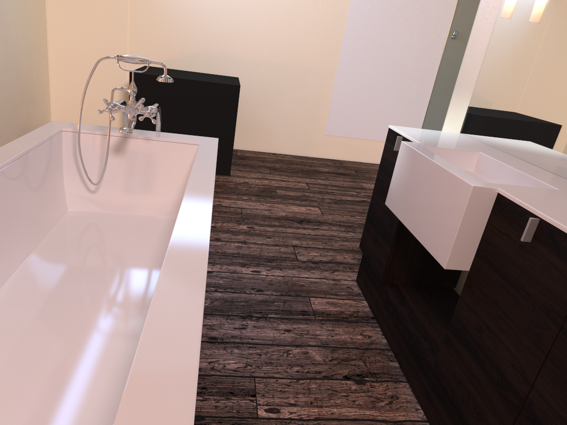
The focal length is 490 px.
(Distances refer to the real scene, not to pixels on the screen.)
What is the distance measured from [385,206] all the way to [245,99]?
3.25 m

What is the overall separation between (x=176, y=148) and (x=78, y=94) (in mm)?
3172

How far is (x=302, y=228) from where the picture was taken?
10.9ft

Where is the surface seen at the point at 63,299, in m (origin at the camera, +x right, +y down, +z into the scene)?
(-0.72, 0.22, 1.60)

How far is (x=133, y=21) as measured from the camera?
4736 millimetres

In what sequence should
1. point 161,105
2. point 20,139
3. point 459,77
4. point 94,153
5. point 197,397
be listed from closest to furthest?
1. point 197,397
2. point 20,139
3. point 94,153
4. point 459,77
5. point 161,105

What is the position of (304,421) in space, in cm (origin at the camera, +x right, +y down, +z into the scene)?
(7, 64, 166)

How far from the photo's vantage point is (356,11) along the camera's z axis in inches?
193

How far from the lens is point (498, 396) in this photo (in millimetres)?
1305

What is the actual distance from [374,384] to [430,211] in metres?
0.72

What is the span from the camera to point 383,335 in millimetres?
2200

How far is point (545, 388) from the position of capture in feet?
3.72

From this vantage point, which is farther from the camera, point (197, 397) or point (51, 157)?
point (51, 157)

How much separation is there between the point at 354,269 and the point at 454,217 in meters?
1.40

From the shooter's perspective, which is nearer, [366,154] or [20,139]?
[20,139]

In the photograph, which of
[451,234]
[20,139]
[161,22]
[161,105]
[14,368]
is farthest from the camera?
[161,22]

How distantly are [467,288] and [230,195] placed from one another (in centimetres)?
254

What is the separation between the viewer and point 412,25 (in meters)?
5.01

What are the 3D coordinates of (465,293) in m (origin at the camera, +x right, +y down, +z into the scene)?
(0.56, 0.19, 1.50)

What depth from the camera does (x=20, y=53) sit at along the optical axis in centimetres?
413

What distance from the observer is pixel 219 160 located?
4.23 m

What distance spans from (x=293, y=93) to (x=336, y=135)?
0.67m

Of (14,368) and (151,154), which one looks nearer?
(14,368)
